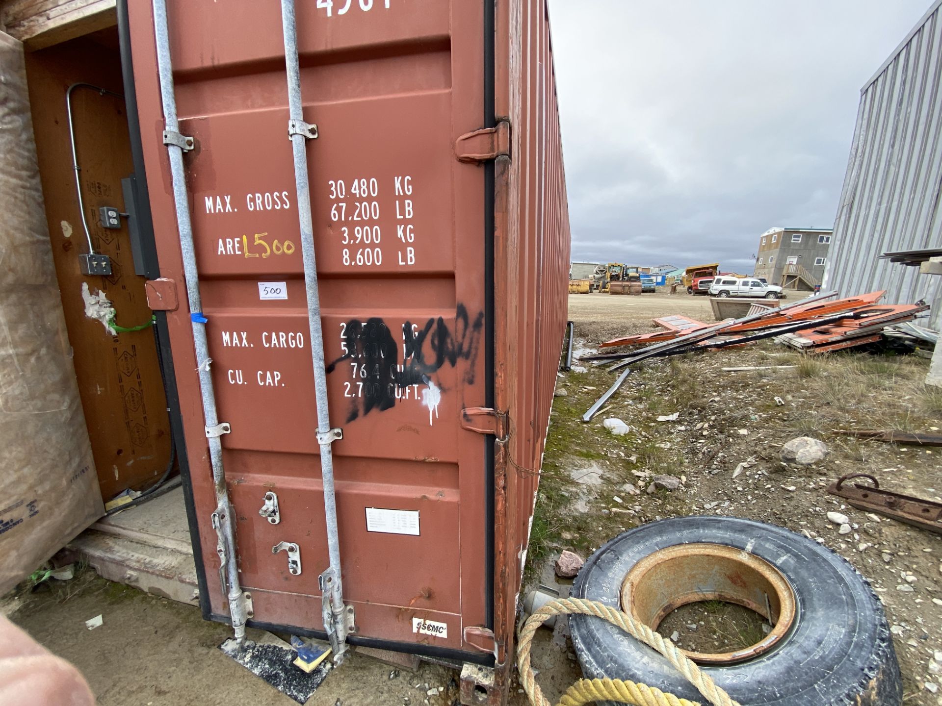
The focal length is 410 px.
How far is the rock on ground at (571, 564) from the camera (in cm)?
271.9
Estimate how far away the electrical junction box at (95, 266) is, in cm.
279.7
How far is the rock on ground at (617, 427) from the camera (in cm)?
516.4
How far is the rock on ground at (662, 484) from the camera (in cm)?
376.8
